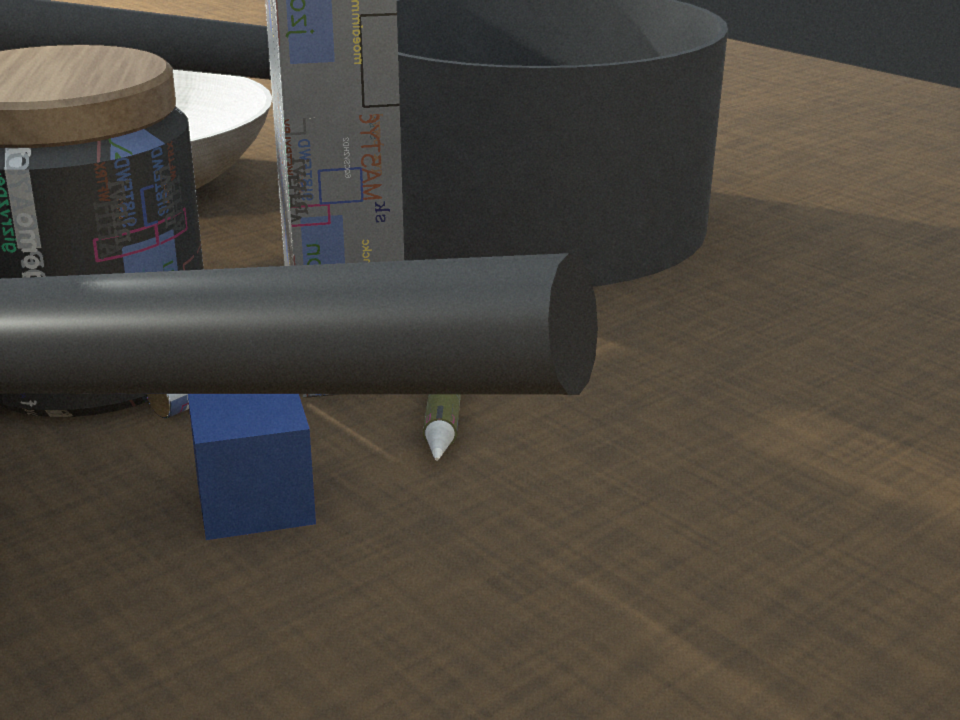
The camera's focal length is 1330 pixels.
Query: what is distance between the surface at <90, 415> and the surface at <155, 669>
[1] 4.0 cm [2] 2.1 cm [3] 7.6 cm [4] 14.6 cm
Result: 4
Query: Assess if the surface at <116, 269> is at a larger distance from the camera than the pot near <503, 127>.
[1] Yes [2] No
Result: 2
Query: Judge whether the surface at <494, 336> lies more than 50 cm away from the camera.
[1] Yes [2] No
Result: 2
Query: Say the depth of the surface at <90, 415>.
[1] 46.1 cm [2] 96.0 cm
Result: 1
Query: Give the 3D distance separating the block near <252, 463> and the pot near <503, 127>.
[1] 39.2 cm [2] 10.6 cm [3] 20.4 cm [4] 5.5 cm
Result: 3
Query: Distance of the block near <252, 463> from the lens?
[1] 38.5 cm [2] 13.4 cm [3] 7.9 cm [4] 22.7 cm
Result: 1
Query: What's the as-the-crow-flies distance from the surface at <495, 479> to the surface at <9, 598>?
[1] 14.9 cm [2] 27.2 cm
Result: 1
